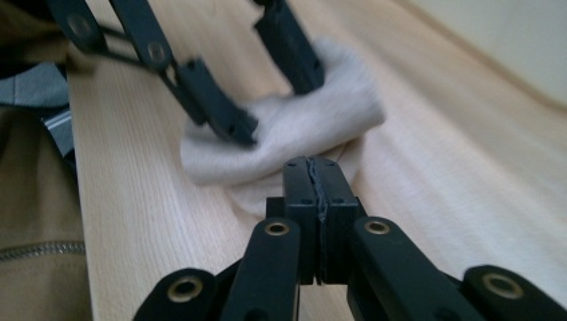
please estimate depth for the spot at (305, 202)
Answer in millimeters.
70

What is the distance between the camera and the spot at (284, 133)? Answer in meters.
0.100

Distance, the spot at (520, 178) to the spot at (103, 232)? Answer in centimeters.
19.6

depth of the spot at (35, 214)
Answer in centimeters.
18.1

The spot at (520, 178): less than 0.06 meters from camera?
No

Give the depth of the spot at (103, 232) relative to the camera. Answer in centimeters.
14.6

